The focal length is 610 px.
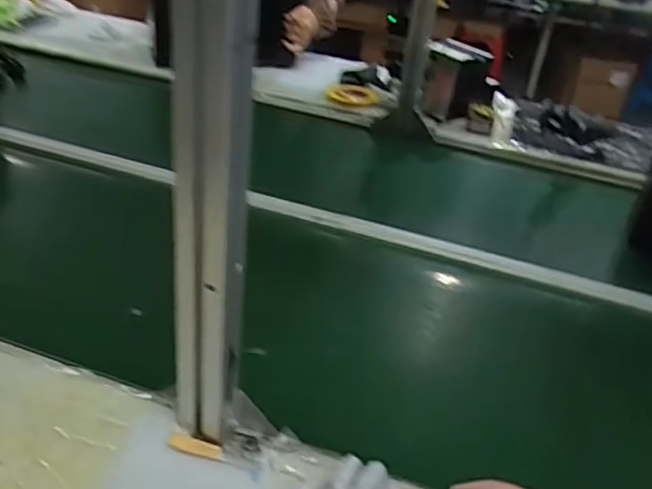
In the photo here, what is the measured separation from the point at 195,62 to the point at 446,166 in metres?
0.92

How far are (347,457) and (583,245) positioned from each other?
2.578ft

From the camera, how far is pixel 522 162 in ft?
3.89

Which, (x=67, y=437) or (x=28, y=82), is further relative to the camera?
(x=28, y=82)

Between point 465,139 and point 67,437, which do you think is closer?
point 67,437

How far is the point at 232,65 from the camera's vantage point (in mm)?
377

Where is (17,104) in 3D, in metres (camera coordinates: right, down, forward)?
(-0.681, -0.309, 1.346)

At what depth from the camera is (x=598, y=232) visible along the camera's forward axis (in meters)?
1.13

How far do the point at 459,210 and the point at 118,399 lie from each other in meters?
0.84

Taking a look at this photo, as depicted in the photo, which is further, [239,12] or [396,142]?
[396,142]

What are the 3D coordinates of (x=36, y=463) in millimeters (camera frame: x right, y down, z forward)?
(-245, 185, 516)

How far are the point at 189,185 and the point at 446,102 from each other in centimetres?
101.2

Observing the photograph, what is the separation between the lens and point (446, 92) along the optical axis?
1.32 meters

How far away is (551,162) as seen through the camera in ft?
3.83

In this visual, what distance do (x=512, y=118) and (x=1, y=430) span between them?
1.24 meters

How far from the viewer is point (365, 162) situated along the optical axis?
1.41m

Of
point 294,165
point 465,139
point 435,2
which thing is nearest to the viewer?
point 435,2

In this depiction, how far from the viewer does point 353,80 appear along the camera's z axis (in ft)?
4.83

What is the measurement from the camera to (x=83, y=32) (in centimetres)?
160.4

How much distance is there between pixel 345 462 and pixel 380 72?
1.13 meters

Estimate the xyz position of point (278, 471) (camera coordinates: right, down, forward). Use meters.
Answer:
(-0.042, 0.200, 0.536)

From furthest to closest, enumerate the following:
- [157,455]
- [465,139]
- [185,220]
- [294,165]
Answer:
[294,165]
[465,139]
[157,455]
[185,220]

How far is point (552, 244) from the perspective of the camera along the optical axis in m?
1.18
